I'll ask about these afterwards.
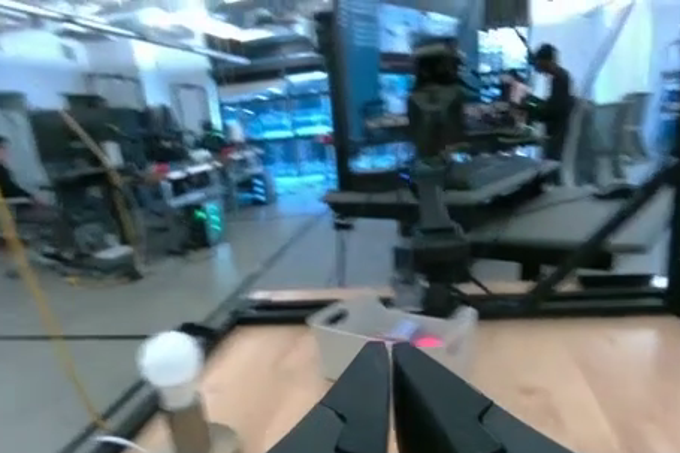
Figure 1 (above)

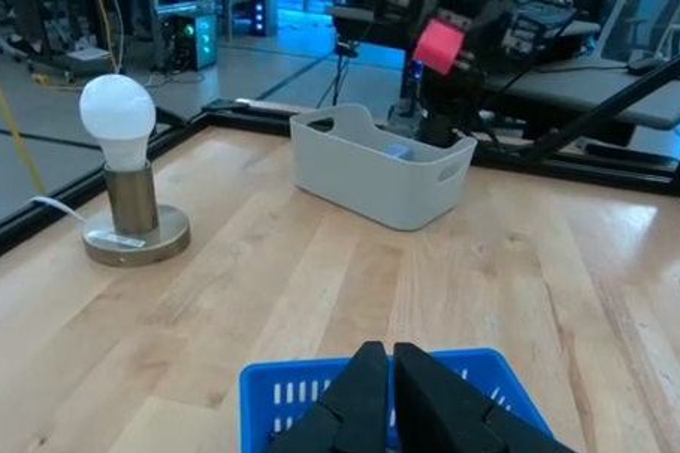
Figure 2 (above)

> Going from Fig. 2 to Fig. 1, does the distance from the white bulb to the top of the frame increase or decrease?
Increase
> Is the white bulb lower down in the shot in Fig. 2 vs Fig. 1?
No
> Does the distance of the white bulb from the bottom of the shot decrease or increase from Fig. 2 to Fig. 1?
Decrease
